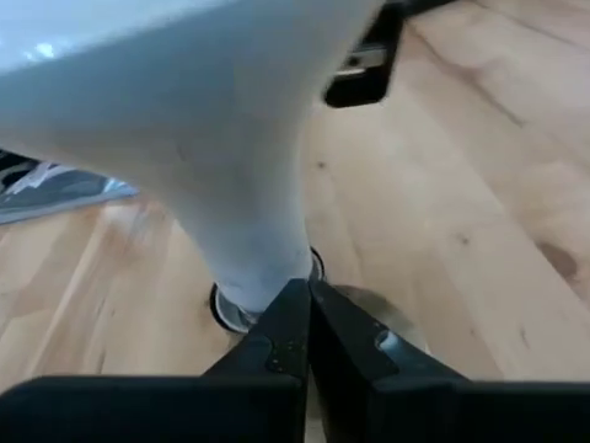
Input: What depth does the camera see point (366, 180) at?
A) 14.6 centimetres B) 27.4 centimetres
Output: B
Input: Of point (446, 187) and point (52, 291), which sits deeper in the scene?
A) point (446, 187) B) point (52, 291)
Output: B
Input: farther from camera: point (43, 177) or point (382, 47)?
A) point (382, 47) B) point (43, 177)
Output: B
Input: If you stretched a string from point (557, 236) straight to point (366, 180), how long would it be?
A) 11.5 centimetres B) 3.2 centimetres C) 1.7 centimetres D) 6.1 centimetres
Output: A
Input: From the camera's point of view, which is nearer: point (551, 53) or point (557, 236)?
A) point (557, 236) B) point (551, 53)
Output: A
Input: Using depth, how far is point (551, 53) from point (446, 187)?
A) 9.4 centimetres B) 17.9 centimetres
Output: B
